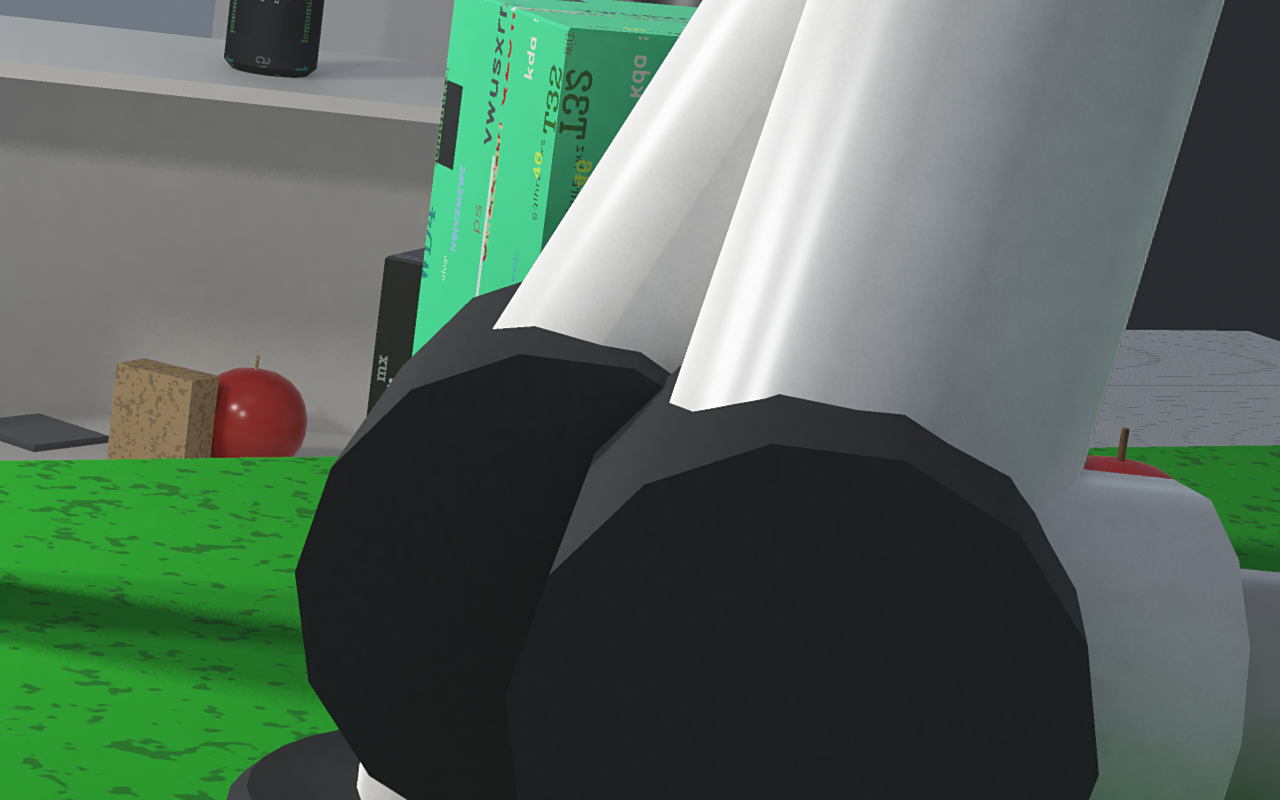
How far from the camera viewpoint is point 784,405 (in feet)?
2.133

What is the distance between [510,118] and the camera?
33.84 inches

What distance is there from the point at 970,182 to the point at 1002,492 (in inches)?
2.42

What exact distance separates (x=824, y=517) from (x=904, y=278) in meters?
0.062

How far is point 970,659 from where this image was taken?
0.622 meters

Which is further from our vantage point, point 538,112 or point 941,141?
point 538,112

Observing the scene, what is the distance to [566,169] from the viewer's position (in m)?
0.840

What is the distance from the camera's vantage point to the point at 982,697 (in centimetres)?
62.3

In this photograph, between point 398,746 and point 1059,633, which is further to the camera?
point 398,746

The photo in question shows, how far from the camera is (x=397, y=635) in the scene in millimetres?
731

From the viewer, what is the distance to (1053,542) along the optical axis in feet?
2.170

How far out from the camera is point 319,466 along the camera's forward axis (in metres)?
1.239

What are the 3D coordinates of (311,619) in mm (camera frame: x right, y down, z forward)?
(-65, 43, 732)

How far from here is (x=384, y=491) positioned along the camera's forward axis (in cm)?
72.6

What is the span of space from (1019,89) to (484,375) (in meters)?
0.121

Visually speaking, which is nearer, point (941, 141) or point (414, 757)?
point (941, 141)

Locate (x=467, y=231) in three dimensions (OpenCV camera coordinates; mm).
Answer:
(-41, -40, 880)

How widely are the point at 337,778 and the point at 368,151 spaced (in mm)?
1957

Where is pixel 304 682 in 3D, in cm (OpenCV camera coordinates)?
(-9.0, 7.5, 98.9)

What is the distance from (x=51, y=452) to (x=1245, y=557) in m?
1.456

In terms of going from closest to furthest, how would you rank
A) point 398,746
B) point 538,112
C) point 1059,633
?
point 1059,633
point 398,746
point 538,112

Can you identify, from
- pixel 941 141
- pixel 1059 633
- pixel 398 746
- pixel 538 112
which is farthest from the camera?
pixel 538 112

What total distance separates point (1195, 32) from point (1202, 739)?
13.7cm
